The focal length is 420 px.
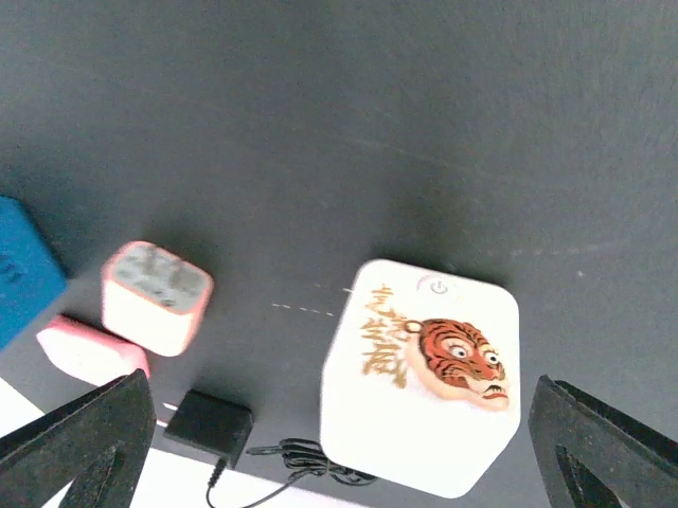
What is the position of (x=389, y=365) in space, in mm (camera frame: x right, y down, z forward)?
(14, 31, 120)

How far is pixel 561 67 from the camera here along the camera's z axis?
98 millimetres

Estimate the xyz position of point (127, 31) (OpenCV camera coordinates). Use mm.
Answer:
(-63, -67, 123)

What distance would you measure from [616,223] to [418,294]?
62mm

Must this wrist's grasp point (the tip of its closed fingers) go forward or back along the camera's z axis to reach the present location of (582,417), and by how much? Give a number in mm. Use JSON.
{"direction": "back", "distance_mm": 21}

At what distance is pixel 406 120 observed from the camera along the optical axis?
0.117 m

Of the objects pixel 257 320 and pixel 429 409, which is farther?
pixel 257 320

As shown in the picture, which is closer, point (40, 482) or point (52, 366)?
point (40, 482)

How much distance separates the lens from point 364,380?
0.385 ft

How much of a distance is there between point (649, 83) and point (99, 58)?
155 millimetres

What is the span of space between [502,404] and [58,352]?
280 mm

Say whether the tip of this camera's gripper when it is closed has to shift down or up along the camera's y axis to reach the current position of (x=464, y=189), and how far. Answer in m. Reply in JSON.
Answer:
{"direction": "up", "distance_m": 0.054}

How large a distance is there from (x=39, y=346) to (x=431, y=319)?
33.0 centimetres

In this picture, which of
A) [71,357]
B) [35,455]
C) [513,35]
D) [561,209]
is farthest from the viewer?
[71,357]

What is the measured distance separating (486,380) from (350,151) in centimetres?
7.9

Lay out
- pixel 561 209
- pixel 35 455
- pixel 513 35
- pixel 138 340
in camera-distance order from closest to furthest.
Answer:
pixel 35 455 < pixel 513 35 < pixel 561 209 < pixel 138 340

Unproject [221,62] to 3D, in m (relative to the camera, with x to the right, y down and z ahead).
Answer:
(-0.035, -0.057, 0.121)

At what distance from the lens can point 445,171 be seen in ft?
0.409

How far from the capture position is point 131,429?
0.085 meters

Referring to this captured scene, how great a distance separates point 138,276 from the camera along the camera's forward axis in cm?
17.7

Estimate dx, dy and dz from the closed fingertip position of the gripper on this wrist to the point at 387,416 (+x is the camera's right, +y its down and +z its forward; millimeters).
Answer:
(13, 13, 24)

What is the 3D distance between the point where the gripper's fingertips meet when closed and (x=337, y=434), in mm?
47

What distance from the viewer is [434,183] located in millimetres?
128

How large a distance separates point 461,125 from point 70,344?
0.266 meters

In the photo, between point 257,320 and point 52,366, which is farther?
point 52,366

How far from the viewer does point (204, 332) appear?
0.761ft

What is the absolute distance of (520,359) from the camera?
0.565 feet
